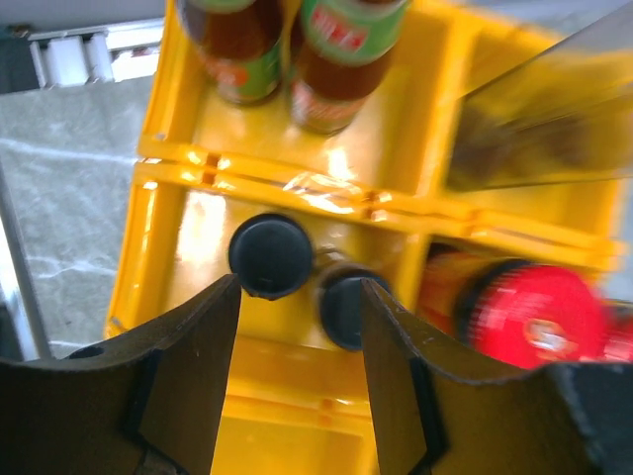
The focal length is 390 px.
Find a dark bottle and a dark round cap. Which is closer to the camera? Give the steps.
Dark bottle: at (343, 40), depth ≈ 14.6 cm
Dark round cap: at (269, 247), depth ≈ 18.2 cm
Comparison: 14.6 < 18.2
Closer to the camera: dark bottle
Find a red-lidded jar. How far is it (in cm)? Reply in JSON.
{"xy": [528, 314], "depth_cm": 17.3}
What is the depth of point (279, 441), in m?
0.299
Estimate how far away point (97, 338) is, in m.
0.280
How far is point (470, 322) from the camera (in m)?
0.185
